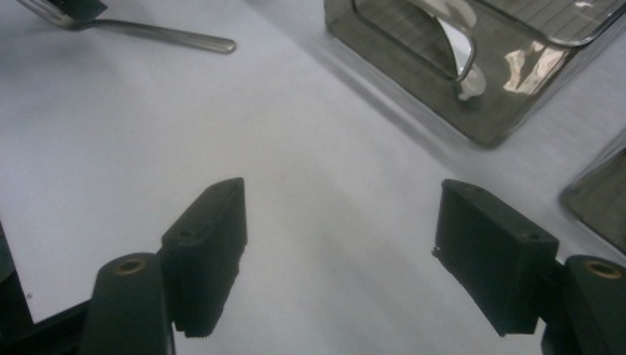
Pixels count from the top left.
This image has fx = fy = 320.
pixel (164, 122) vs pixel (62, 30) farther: pixel (62, 30)
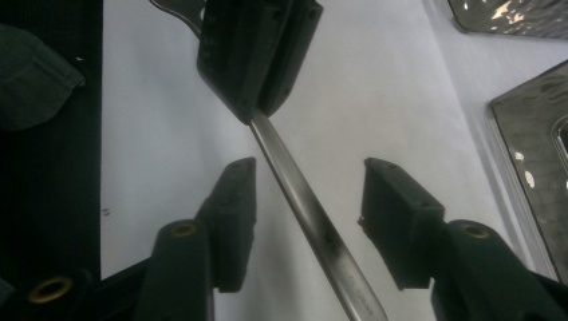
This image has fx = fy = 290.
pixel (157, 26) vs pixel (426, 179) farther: pixel (426, 179)
